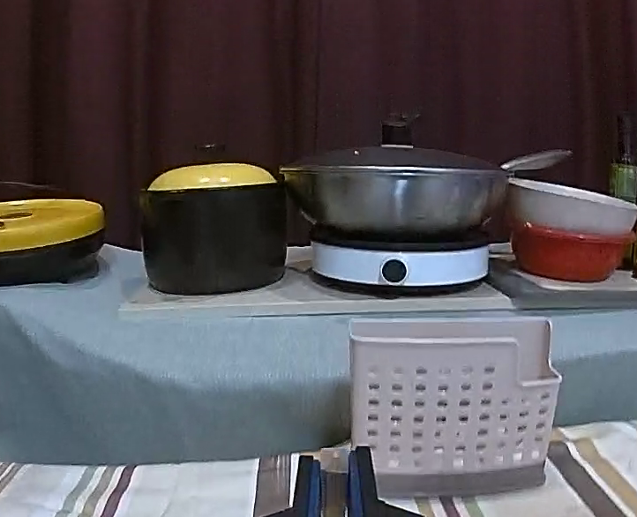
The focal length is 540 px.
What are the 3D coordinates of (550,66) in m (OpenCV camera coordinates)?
(0.499, -0.437, 1.065)

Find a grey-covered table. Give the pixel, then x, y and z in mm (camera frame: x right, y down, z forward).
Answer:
(238,352), at (-91, 106, 605)

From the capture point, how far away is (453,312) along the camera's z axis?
0.663 meters

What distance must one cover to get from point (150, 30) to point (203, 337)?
0.751 metres

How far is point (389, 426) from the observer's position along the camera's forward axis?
432 millimetres

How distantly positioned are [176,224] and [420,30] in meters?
0.667

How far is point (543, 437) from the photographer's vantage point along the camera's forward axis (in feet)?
1.425

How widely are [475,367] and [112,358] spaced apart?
0.400 meters

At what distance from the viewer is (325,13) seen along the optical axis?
101.4 cm

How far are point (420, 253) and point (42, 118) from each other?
868 millimetres

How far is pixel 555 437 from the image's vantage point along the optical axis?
0.553 m

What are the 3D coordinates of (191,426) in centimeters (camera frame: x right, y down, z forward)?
(-14.4, 18.6, 57.8)

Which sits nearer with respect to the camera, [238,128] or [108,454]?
[108,454]

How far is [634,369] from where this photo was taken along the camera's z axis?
598mm

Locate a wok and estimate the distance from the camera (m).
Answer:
(397, 193), 0.636 m

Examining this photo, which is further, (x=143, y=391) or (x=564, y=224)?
(x=564, y=224)

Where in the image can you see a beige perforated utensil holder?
(452, 418)

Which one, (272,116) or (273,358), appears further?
(272,116)

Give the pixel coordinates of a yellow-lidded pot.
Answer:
[213, 224]

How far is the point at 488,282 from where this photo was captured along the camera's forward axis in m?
0.754

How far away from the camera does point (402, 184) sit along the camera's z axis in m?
0.628
